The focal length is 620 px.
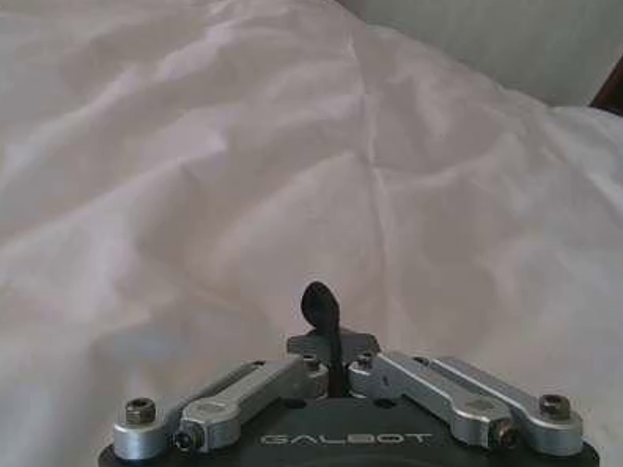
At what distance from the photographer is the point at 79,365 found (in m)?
0.196

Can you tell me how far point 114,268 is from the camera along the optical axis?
0.806 feet

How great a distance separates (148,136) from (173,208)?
9.1 centimetres

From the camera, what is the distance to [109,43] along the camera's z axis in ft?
1.562

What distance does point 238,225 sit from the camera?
12.90 inches

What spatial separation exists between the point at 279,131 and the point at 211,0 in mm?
439

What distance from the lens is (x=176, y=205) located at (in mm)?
316

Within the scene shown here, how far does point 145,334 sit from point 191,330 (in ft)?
0.071

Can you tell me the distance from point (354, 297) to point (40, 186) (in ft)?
0.542

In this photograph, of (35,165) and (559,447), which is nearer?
(559,447)

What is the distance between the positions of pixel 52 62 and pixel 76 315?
0.253m

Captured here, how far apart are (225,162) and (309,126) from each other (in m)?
0.143

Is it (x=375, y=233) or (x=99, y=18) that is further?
(x=99, y=18)

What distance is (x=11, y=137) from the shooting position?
0.321 m

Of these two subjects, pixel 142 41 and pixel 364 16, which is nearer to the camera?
pixel 142 41

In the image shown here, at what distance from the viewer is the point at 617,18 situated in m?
3.212

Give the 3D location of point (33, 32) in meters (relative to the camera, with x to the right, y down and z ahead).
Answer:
(-0.196, -0.142, 0.425)

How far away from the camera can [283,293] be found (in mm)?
298

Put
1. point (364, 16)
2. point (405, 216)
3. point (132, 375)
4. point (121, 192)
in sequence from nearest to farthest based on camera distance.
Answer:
1. point (132, 375)
2. point (121, 192)
3. point (405, 216)
4. point (364, 16)

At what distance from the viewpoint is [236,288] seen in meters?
0.284

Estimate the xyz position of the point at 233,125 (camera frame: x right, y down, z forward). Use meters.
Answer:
(-0.055, -0.077, 0.436)

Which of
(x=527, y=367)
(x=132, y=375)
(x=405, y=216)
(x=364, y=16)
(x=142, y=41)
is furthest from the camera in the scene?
(x=364, y=16)

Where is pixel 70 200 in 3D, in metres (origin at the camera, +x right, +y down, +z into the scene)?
(-0.117, -0.016, 0.298)
